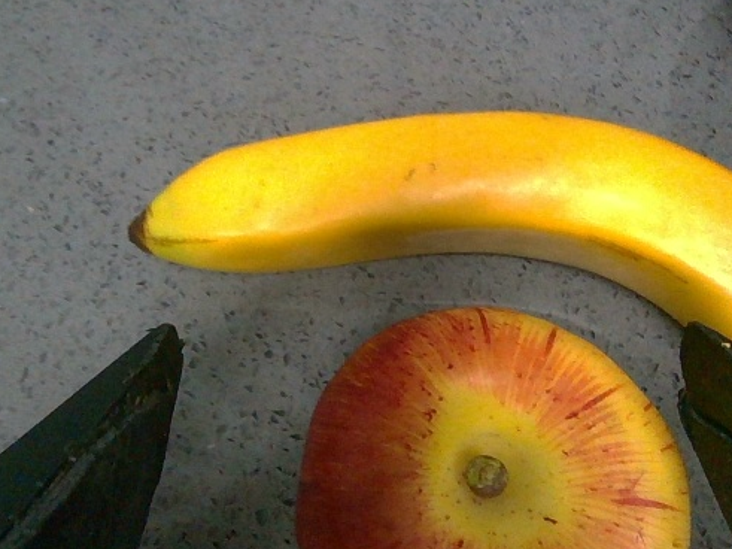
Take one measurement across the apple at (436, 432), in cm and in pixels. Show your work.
Physical span ≈ 6.0 cm
Endpoints: (309, 432), (670, 432)
Apparent span = 670 - 309 = 361 px
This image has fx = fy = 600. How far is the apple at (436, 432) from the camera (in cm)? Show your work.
Distance = focal length * physical span / apparent span = 600 * 6.0 / 361 = 10.0 cm
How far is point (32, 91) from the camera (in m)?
0.21
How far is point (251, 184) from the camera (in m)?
0.15
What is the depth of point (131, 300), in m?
0.17
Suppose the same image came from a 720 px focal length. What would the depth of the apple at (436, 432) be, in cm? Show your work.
Distance = focal length * physical span / apparent span = 720 * 6.0 / 361 = 12.0 cm
